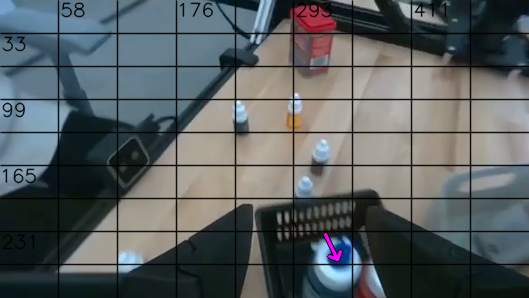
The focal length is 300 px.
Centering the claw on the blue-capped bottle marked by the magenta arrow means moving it 20 millimeters to the right and 61 millimeters down.
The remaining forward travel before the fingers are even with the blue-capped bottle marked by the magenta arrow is 53 millimeters.
